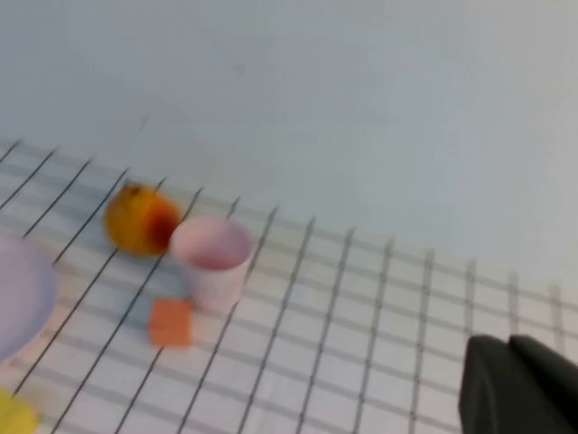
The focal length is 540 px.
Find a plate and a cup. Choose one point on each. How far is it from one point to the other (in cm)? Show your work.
Plate: at (29, 288), depth ≈ 56.0 cm
Cup: at (209, 248), depth ≈ 58.0 cm
Gap across the image ≈ 18.5 cm
Depth gap = 58.0 - 56.0 = 2.0 cm
Total distance = √(gap across the image² + depth gap²) = √(18.5² + 2.0²) = 18.6 cm
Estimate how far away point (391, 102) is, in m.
0.559
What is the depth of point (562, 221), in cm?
62.2
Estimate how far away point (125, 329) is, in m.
0.551
